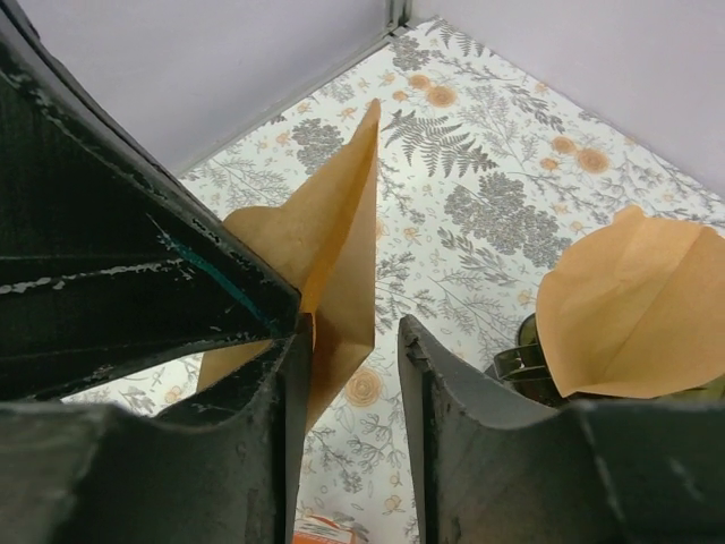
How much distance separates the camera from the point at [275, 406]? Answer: 3.4 in
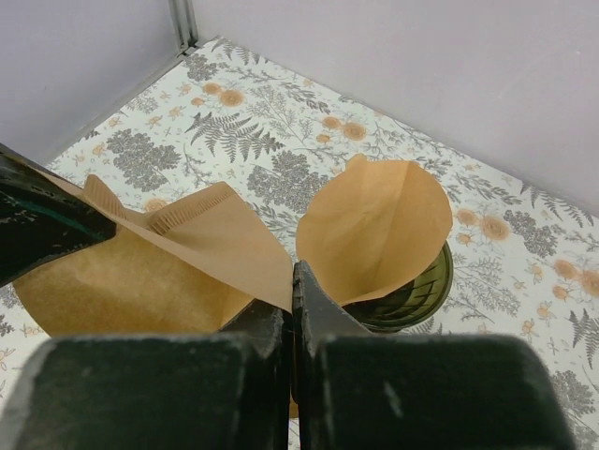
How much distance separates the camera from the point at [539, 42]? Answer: 17.4 in
